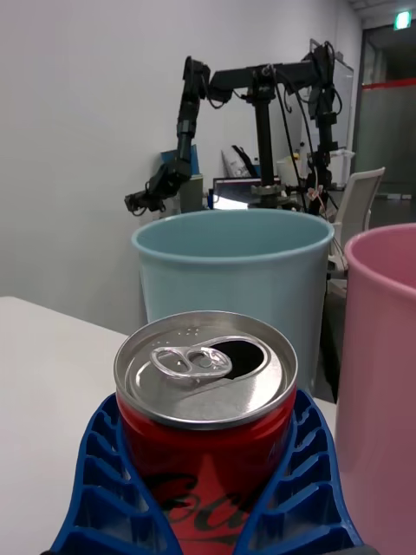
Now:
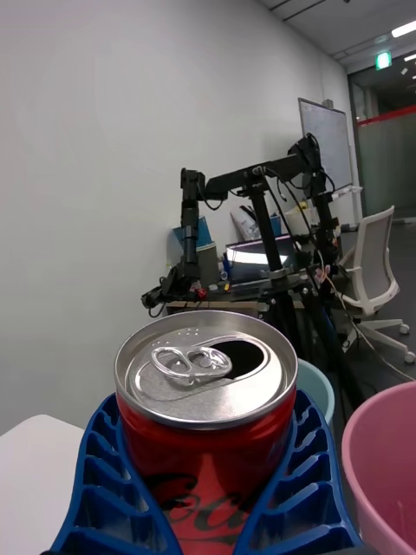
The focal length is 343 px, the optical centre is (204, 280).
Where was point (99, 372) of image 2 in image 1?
[69, 286]
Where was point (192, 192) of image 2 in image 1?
[195, 85]
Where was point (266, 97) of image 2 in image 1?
[277, 33]
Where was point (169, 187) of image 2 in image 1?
[162, 108]
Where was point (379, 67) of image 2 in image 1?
[396, 27]
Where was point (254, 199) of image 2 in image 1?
[258, 107]
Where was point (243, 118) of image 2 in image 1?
[250, 51]
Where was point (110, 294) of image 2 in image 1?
[88, 208]
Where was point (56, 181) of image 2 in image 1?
[41, 71]
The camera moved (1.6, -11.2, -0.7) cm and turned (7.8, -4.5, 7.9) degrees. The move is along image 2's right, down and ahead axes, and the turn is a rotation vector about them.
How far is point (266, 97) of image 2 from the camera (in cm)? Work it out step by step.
Match in image 1: (277, 33)
Lens distortion: too large to triangulate
Estimated depth ≈ 314.1 cm
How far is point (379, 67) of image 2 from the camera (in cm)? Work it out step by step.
Match in image 1: (396, 27)
Lens distortion: too large to triangulate
Estimated depth ≈ 574.6 cm
